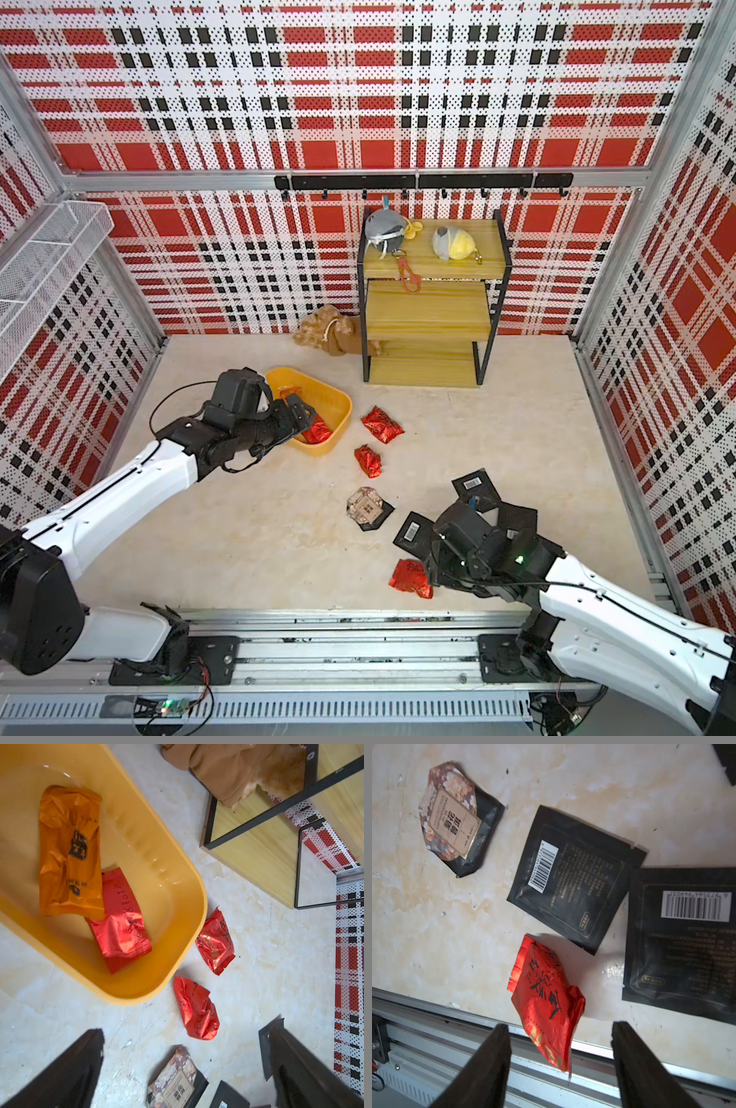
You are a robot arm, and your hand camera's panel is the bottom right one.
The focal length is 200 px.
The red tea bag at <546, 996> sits 47 millimetres from the gripper's fingertips.
